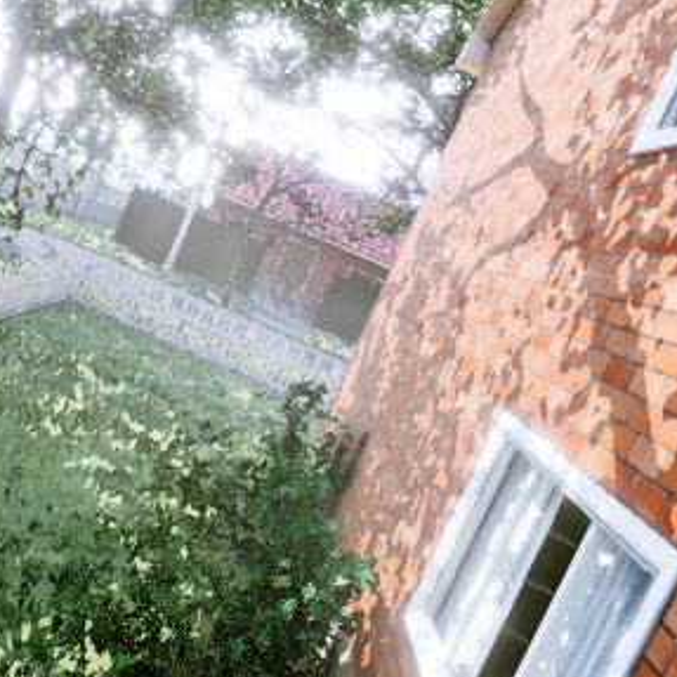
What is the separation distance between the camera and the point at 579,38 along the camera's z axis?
6510mm

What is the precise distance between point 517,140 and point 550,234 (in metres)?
2.21

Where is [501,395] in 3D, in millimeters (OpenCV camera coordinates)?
(963, 329, 4820)

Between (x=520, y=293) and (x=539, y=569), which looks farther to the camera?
(x=539, y=569)

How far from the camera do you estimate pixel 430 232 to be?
30.3 ft

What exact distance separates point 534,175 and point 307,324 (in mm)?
26142

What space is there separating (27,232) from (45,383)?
1637 centimetres

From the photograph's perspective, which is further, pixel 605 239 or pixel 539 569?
pixel 539 569

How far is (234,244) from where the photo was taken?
31.2 metres

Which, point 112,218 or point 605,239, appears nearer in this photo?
point 605,239

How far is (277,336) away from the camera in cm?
2628

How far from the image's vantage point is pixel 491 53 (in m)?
10.4

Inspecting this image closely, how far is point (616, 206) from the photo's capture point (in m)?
4.35

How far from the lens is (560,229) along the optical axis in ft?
16.5

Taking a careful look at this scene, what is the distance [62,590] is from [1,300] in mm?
8264

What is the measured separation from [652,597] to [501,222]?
13.7ft

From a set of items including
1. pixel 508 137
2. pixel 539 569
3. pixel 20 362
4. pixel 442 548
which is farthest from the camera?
pixel 20 362

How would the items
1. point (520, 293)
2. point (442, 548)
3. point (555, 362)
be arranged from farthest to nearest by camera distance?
point (520, 293) > point (442, 548) > point (555, 362)

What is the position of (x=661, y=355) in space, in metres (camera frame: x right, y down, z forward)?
(1.30, 0.05, 3.30)

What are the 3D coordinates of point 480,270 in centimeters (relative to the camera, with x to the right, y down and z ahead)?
(113, -59, 645)

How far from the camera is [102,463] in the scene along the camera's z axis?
26.7ft

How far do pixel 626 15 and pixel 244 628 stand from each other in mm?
4947

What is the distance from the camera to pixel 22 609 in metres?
5.27
